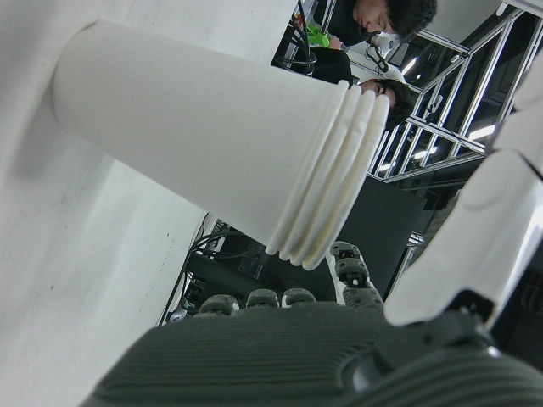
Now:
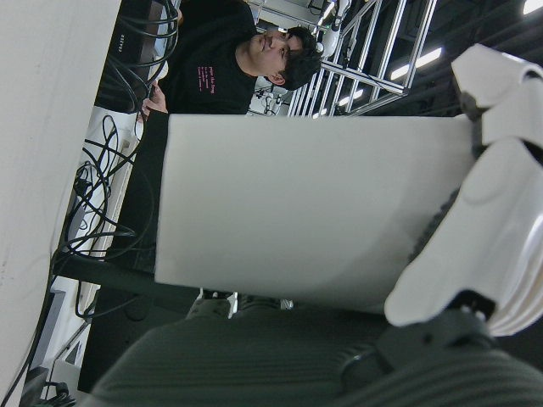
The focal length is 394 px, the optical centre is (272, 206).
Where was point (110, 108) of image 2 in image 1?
hidden
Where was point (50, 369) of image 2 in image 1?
hidden
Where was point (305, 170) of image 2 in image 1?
out of view
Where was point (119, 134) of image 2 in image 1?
hidden
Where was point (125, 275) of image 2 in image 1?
[237, 276]
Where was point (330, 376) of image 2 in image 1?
on the gripper
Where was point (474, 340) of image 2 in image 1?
on the gripper
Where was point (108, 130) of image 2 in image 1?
hidden
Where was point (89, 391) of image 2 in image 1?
hidden
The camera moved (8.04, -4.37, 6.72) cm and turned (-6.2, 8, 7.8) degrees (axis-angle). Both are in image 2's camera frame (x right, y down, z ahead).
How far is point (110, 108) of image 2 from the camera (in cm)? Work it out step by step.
In image 1: hidden, so can't triangulate
Depth by eye: about 64.8 cm
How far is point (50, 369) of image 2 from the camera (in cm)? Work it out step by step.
In image 1: hidden, so can't triangulate
Depth by eye: about 86.4 cm
